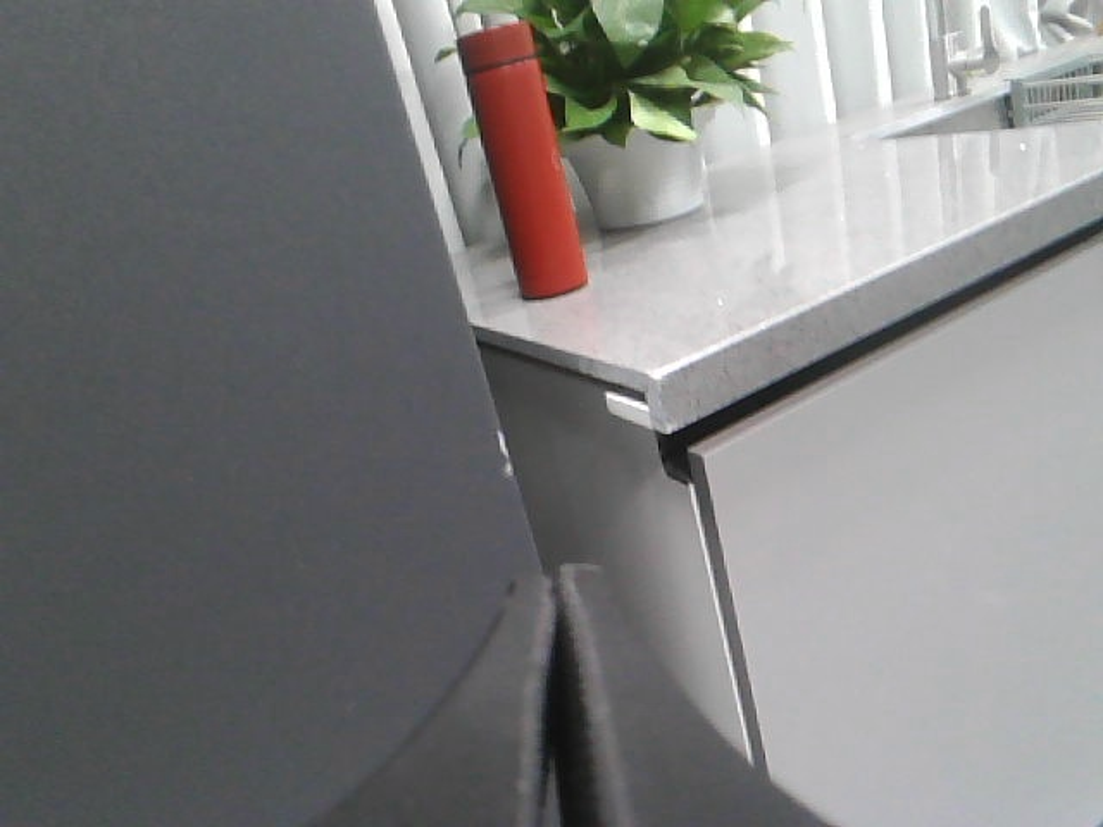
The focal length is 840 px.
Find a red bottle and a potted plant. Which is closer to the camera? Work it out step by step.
Red bottle: at (521, 155), depth: about 81.0 cm
Potted plant: at (629, 95), depth: about 93.2 cm
Comparison: 81.0 < 93.2
Closer: red bottle
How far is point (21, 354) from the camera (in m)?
0.330
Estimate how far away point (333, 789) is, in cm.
44.0
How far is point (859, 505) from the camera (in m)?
0.723
